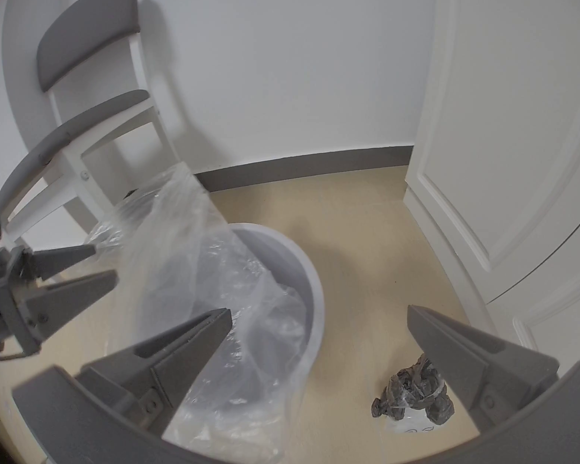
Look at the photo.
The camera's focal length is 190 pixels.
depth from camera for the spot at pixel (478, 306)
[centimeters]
The spot at pixel (478, 306) appears at a camera distance of 26.9 cm.
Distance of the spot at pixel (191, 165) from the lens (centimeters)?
From the lens, the spot at pixel (191, 165) is about 65.0 cm away.
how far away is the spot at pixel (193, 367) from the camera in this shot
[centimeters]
From the lens, the spot at pixel (193, 367) is about 6.6 cm away.
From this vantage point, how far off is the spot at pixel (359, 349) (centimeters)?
The depth of the spot at pixel (359, 349) is 33.7 cm.
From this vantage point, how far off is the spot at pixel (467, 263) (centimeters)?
From the viewpoint of this photo, the spot at pixel (467, 263) is 28.9 cm away.
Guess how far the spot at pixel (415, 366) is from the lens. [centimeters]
The camera's distance to the spot at pixel (415, 366) comes out to 20.7 cm.
